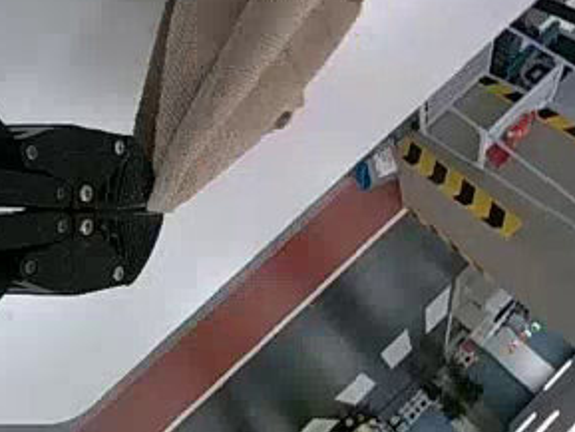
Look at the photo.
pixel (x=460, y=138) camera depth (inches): 90.8
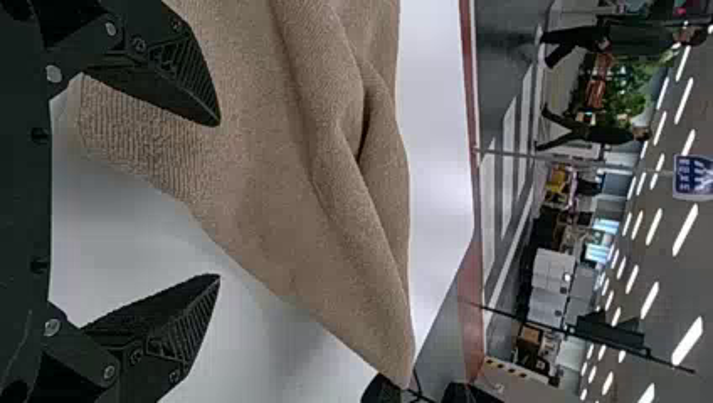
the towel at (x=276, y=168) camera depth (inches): 11.8
